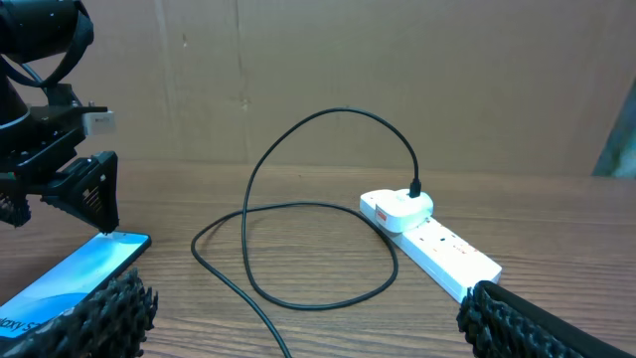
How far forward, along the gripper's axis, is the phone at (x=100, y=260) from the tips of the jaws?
22.3 cm.
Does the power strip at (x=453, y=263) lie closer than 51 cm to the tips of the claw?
Yep.
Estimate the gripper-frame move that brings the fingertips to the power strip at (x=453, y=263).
14.5 cm right, 15.3 cm down and 20.2 cm forward.
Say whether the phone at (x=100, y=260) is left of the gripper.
Yep.
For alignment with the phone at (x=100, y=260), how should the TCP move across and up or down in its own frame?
24.9 cm left and 16.9 cm down.
